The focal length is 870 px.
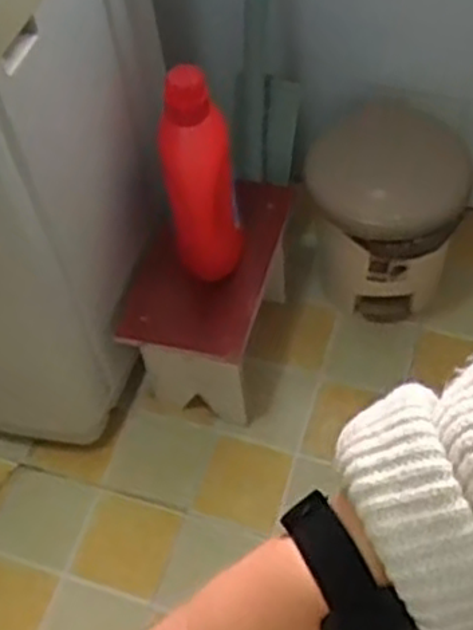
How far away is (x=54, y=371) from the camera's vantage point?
1417 millimetres

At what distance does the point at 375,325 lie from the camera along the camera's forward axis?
1.745 meters

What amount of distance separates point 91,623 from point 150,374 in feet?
1.378

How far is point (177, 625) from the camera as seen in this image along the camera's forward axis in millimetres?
381

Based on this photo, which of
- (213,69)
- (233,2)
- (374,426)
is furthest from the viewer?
(213,69)

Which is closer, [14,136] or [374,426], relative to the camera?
[374,426]

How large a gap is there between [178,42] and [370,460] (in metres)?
1.431

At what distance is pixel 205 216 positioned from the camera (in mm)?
1295

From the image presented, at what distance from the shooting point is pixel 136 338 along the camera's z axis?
1399 millimetres

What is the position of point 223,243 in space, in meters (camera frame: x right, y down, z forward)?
(-0.020, -0.109, 1.311)

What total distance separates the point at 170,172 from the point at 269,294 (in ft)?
1.599

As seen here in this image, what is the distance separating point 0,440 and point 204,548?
422mm

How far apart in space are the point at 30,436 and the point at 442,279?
82.9cm

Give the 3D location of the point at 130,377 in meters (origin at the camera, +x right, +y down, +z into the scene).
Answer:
(-0.189, 0.110, 1.557)

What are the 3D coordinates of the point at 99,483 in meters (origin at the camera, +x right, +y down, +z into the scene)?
(-0.243, 0.296, 1.562)

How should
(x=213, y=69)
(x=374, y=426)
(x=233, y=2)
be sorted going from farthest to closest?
(x=213, y=69)
(x=233, y=2)
(x=374, y=426)

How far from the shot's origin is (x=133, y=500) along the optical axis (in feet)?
5.065

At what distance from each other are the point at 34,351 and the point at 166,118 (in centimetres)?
42.3

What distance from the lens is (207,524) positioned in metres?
1.546

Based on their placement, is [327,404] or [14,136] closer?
[14,136]

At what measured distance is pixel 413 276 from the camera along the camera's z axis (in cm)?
167.3

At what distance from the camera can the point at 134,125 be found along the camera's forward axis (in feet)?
4.462

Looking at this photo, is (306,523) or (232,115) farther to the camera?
(232,115)
